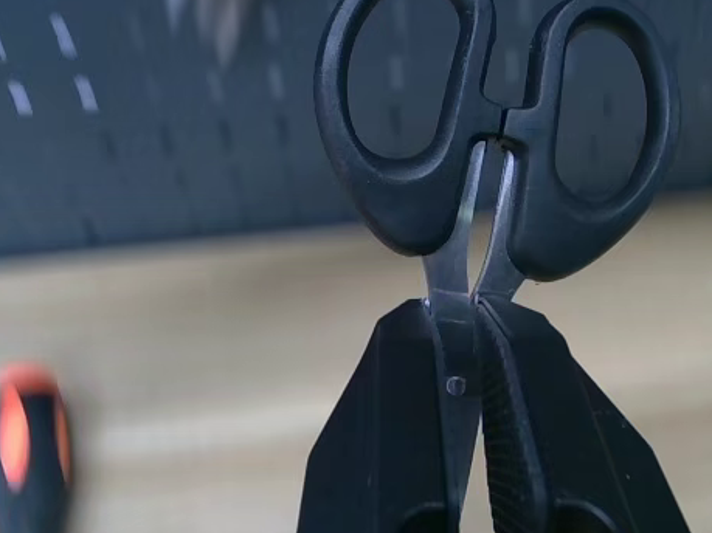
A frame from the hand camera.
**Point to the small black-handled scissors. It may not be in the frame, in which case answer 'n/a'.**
(492, 109)

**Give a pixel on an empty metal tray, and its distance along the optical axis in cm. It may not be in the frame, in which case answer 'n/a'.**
n/a

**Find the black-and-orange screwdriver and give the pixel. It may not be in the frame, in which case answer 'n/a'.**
(28, 491)

